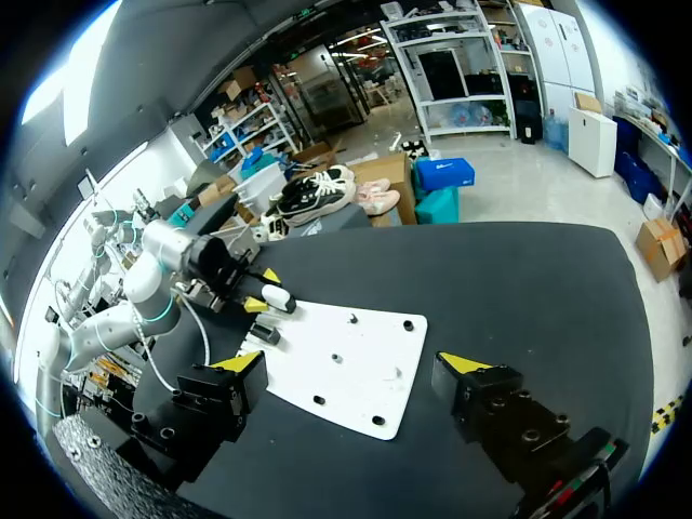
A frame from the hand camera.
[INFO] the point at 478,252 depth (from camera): 31.1 cm.
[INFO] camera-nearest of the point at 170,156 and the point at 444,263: The point at 444,263.
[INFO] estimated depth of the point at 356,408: 22.9 cm.
